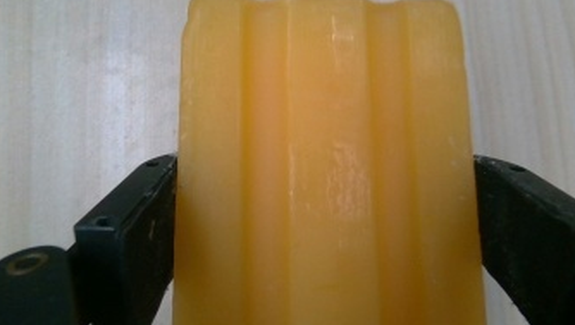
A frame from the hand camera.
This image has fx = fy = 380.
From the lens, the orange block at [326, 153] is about 3 in away.
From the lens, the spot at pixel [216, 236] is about 3 in away.
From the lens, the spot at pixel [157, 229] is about 3 in away.
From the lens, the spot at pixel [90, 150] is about 7 in away.
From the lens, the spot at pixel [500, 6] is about 7 in away.
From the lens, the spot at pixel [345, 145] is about 3 in away.
